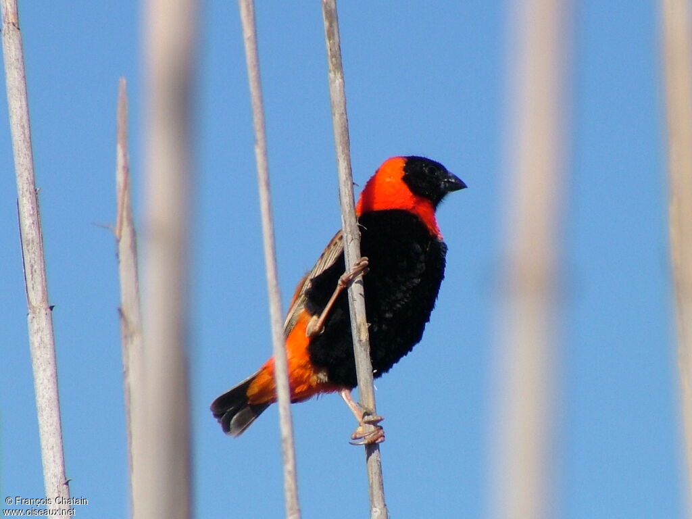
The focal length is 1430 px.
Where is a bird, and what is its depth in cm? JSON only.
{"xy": [386, 297], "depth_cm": 42.4}
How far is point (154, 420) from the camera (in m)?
0.244
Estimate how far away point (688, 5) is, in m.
0.257
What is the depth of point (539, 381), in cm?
22.2
